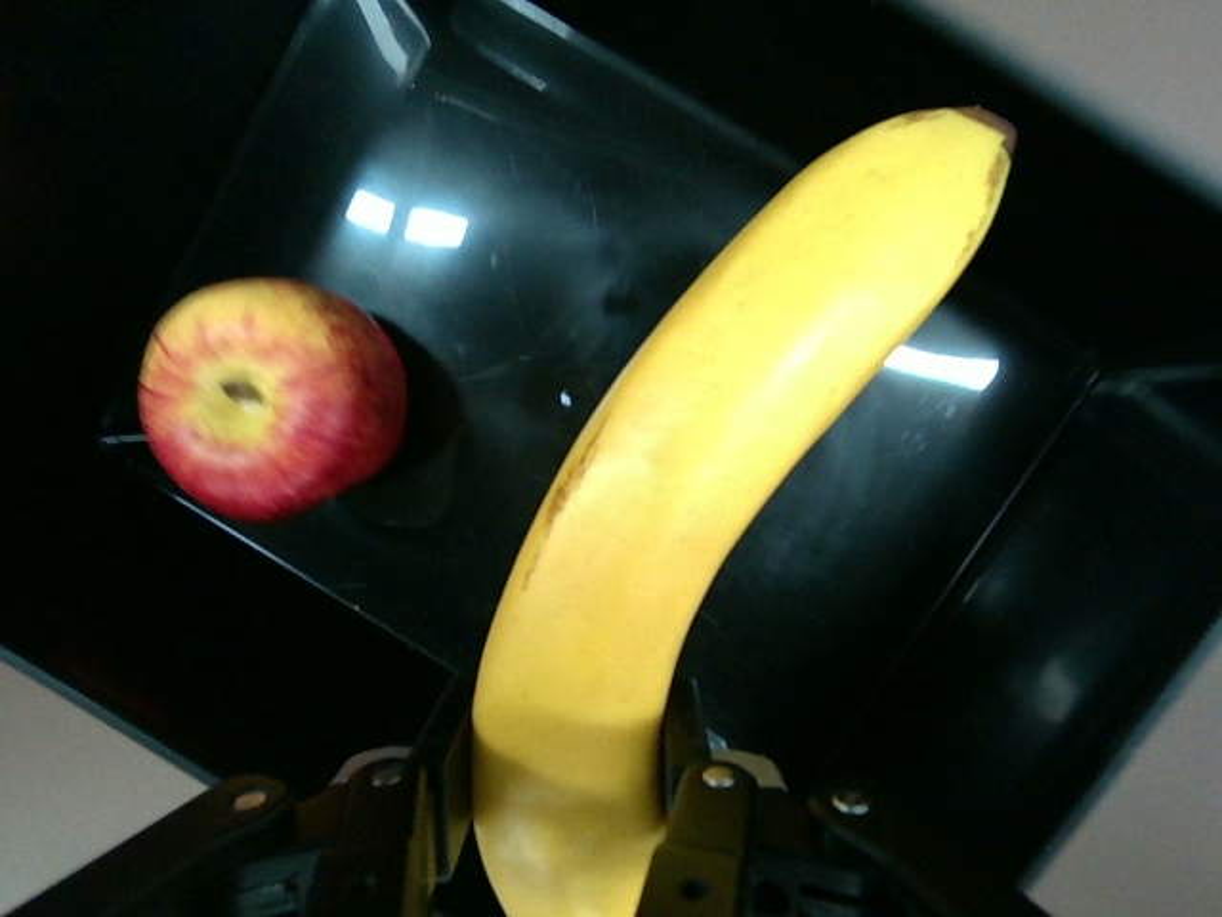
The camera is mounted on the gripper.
object width the apple = 7.4 centimetres.
nearer of the banana and the box = The banana.
